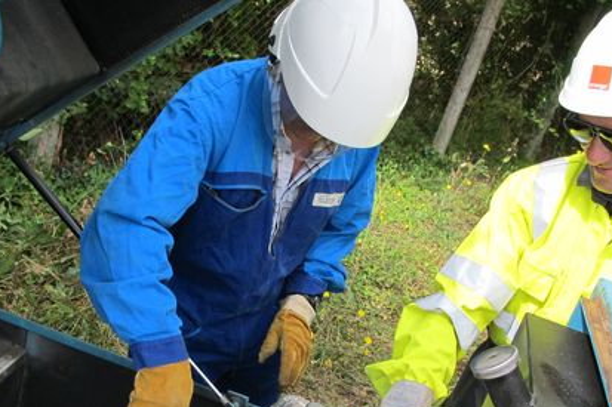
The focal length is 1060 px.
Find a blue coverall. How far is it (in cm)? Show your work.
Position in the image: (218, 233)
Edge pixels: (165, 363), (265, 61)
Apparent size = √((265 - 165)² + (363 - 61)²) = 318 px
Physical size ≈ 59.7 cm
Distance = focal length × physical size / apparent size = 1060 × 59.7 / 318 = 199.0 cm
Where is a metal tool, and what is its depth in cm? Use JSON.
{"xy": [217, 391], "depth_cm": 191.9}
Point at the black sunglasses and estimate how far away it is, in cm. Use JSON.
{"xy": [609, 136], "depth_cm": 194.3}
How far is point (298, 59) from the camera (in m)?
1.858
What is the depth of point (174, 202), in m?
1.855
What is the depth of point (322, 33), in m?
1.832
